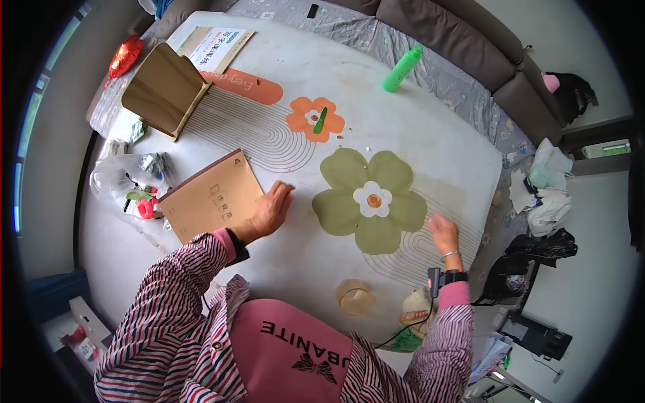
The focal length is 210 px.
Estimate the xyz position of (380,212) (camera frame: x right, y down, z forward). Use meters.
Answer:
(0.128, 0.027, 0.517)

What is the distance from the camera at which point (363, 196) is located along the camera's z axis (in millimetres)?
509

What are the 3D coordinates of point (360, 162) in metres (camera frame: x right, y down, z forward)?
(0.075, -0.098, 0.510)

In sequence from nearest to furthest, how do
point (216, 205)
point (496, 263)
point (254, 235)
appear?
point (254, 235), point (216, 205), point (496, 263)

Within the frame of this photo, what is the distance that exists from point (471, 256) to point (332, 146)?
0.583m

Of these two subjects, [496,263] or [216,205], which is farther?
[496,263]

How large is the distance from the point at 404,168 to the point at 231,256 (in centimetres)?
46.8

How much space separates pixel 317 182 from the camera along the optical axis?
19.48 inches

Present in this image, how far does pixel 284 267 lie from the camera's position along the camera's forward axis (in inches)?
18.82

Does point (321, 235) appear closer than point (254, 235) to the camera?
No

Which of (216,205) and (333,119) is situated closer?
(216,205)

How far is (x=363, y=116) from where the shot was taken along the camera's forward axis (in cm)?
51.3

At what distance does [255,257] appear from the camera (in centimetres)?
46.4

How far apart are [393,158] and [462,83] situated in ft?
3.205

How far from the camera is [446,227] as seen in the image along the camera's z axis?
41.9cm

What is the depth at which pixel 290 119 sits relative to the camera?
1.596ft

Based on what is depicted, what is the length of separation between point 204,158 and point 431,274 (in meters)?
0.624

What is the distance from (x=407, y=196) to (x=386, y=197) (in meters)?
0.064

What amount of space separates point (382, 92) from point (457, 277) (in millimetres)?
510

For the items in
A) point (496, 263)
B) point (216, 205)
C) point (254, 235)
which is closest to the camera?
point (254, 235)

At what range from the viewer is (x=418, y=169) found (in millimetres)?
528

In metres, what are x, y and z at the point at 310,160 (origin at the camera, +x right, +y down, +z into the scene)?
(-0.049, -0.100, 0.495)

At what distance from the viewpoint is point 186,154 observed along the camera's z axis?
0.447 meters
